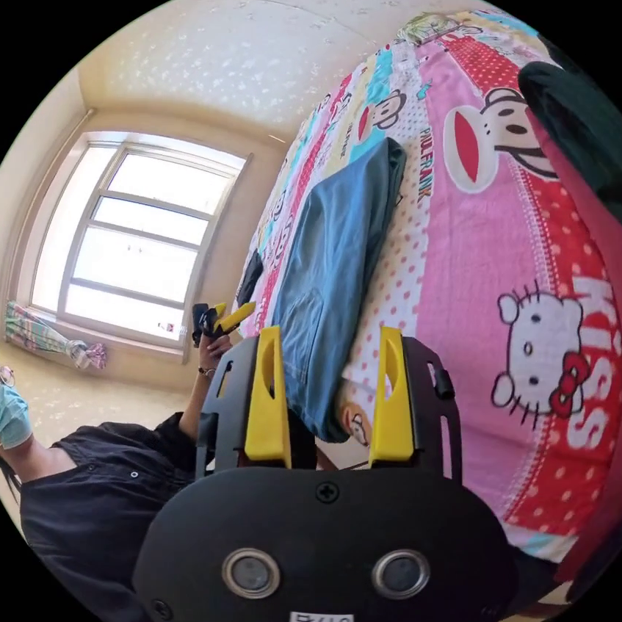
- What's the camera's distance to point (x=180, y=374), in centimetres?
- 136.3 centimetres
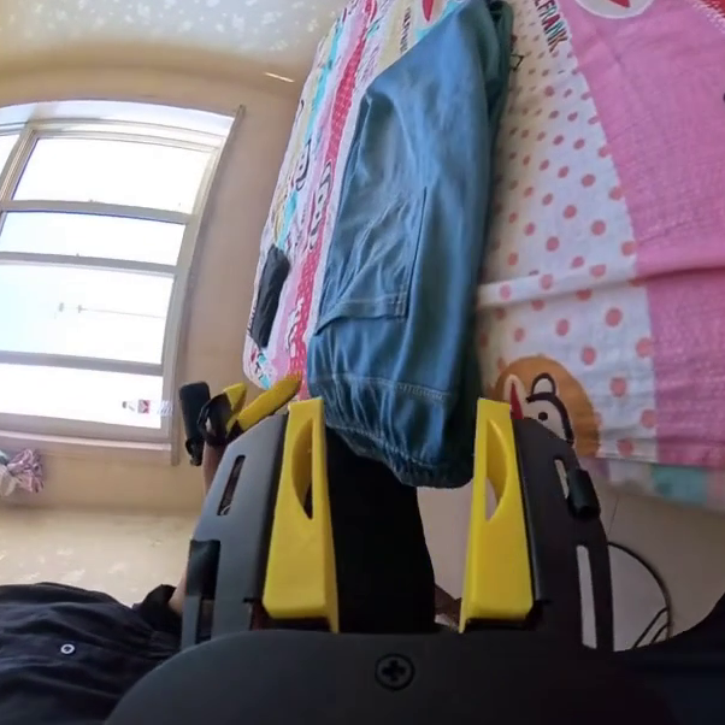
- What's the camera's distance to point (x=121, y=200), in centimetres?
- 141.4 centimetres
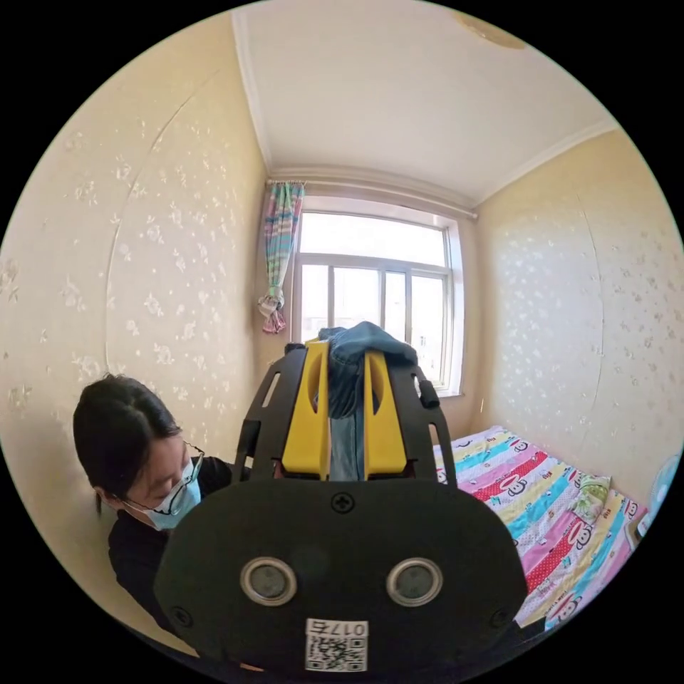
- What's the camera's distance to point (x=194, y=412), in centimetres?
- 71.8 centimetres
